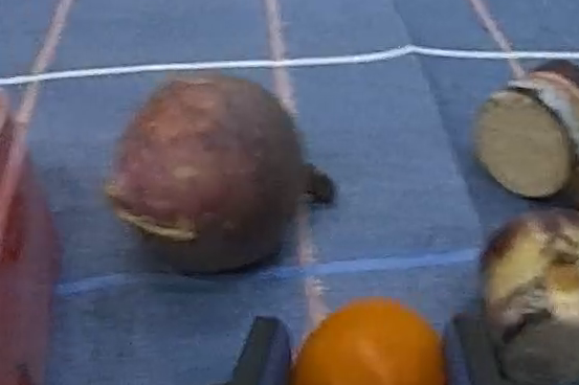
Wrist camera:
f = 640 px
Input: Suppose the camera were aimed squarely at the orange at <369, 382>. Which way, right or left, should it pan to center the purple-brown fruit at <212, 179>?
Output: Left.
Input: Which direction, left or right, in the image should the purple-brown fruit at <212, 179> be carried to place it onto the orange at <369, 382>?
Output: Right.
